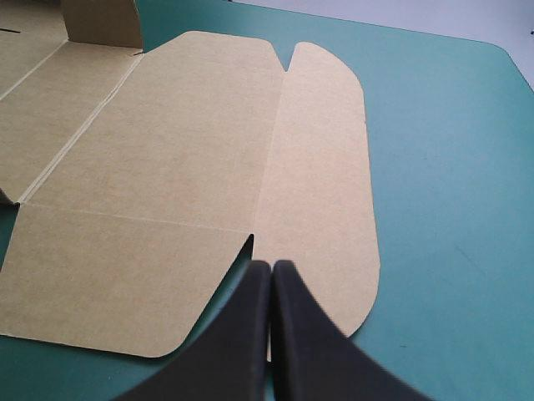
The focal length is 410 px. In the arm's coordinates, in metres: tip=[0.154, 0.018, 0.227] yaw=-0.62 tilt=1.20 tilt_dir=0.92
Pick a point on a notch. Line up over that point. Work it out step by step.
Notch: pixel (249, 242)
Where the gripper would land: below the image
Gap right in the image ≈ -0.001 m
Gap up in the image ≈ 0.141 m
Image right, in the arm's axes = (cos(yaw), sin(yaw)) = (cos(-0.62), sin(-0.62)) = (0.814, -0.581)
Image up, in the arm's axes = (-sin(yaw), cos(yaw)) = (0.581, 0.814)
Move = gap right × image right + gap up × image up = -0.001 × (0.814, -0.581) + 0.141 × (0.581, 0.814) = (0.081, 0.115) m
New position = tip + move = (0.154, 0.018) + (0.081, 0.115) = (0.235, 0.133) m
Length of the move = √(0.081² + 0.115²) = 0.141 m
Already lined up (within 0.02 m)? 0.141 ≥ 0.02, so no
